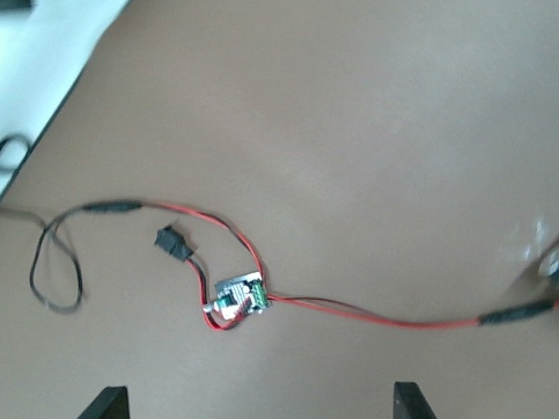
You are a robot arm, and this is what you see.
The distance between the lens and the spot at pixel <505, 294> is 0.37 metres.
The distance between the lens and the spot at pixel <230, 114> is 0.43 metres.
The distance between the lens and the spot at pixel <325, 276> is 0.41 metres.
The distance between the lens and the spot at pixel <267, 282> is 0.43 metres.
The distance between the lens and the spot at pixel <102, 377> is 0.48 metres.
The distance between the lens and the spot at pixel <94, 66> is 0.47 metres.
